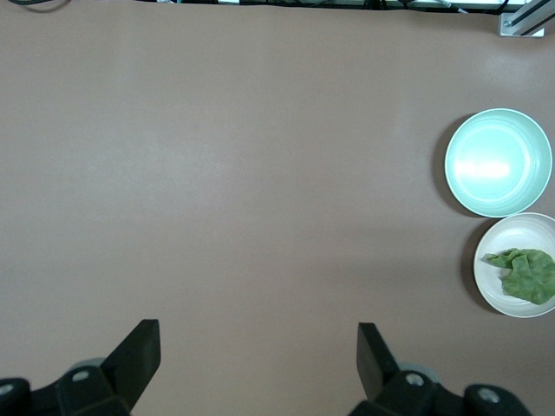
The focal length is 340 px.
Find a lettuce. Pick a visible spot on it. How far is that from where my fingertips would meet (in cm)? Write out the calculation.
Where the fingertips would meet: pixel (259, 338), depth ≈ 16.4 cm
Lettuce: pixel (525, 273), depth ≈ 62.7 cm
Ahead = object depth − fingertip depth = 62.7 − 16.4 = 46.3 cm
Right of the fingertips ≈ 47.1 cm
Down from the fingertips ≈ 5.4 cm
Distance = √(ahead² + right² + down²) = √(46.3² + 47.1² + 5.4²) = 66.3 cm
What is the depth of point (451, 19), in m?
0.619
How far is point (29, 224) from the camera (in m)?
0.625
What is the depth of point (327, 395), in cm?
65.2
